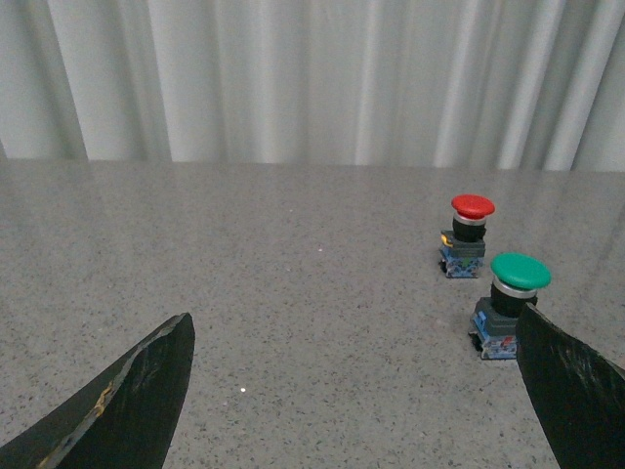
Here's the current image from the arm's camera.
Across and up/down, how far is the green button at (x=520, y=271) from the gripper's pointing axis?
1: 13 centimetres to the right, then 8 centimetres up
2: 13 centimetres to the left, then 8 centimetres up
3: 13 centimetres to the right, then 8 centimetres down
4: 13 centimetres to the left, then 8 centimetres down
3
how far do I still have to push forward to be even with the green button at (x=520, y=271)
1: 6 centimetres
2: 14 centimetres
2
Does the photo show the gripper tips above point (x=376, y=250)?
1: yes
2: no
2
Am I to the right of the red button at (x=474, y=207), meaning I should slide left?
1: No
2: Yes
1
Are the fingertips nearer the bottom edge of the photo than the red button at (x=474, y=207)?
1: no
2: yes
2
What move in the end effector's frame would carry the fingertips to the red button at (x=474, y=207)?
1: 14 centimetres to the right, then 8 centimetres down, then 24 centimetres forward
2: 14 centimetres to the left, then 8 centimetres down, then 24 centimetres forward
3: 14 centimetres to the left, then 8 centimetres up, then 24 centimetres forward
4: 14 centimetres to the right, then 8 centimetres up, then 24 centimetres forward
1
